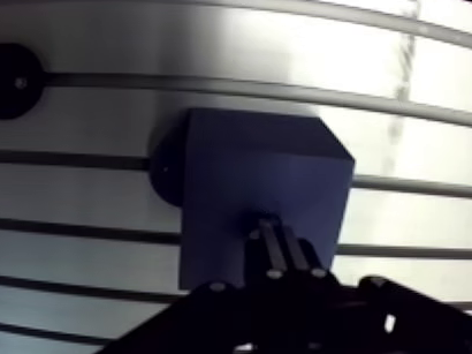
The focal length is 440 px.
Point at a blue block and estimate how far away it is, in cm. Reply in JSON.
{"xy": [268, 162], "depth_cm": 18.4}
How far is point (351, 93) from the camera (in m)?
0.240
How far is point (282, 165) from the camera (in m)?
0.185
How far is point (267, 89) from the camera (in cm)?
24.4
